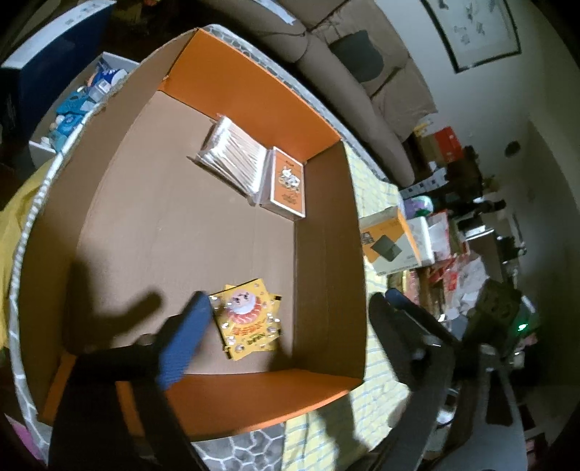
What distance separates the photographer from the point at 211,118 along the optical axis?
23.6 centimetres

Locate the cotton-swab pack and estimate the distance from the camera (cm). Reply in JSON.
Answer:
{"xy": [232, 158], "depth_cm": 21.7}

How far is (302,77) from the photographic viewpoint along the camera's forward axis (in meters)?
0.821

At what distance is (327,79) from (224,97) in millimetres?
859

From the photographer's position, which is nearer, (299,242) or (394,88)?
(299,242)

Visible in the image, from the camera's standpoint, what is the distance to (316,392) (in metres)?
0.140

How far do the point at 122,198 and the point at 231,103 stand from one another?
159mm

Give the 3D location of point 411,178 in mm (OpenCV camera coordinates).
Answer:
(928, -421, 1462)

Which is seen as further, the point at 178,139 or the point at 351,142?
the point at 351,142

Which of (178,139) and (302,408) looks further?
(178,139)

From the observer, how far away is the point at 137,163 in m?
0.161

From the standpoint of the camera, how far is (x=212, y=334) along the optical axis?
17.3 cm

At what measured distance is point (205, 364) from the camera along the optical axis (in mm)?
158

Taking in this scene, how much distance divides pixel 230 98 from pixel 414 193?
236.5 cm

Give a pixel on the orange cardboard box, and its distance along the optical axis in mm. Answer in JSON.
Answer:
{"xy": [254, 395], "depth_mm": 127}

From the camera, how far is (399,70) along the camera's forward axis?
113.3 centimetres

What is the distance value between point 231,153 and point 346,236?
0.153 m

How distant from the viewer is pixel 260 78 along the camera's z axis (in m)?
0.196

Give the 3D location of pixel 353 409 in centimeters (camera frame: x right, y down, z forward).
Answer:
(11.1, 30.0, 28.3)
